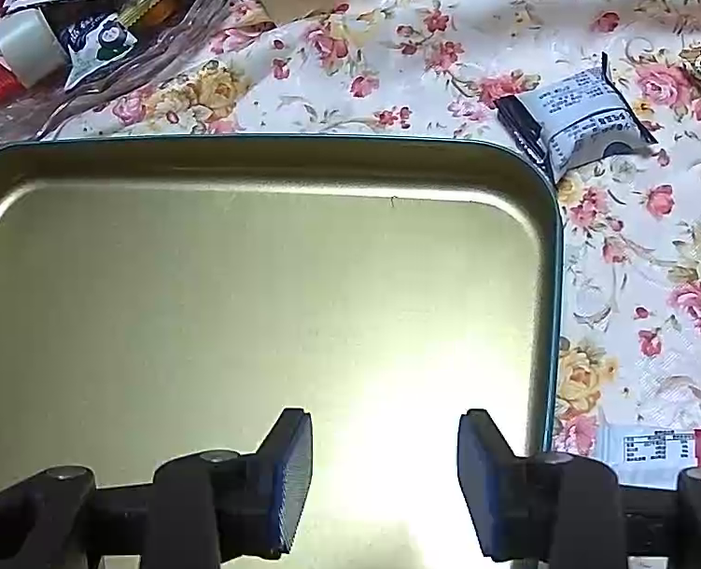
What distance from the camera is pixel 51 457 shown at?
288 millimetres

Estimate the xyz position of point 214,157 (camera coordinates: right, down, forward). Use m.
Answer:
(-0.063, -0.059, 0.316)

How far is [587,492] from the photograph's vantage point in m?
0.089

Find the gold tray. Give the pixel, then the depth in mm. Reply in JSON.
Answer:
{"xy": [231, 178], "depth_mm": 321}

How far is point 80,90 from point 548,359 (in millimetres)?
273

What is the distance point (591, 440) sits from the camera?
244mm

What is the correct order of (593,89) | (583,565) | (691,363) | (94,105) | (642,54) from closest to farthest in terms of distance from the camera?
(583,565) < (691,363) < (593,89) < (642,54) < (94,105)

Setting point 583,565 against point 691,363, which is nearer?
point 583,565

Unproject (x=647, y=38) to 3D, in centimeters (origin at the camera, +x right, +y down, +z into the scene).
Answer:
(14.8, -12.3, 31.0)

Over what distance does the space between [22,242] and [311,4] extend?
0.654ft

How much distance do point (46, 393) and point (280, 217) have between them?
13.8 centimetres

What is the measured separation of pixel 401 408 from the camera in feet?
0.866

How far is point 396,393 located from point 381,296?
41 mm

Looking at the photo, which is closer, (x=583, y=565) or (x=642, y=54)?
(x=583, y=565)

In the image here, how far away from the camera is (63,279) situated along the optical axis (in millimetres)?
324

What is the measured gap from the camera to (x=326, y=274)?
294mm

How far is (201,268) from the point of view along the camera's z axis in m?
0.308

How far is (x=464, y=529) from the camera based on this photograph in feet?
0.791
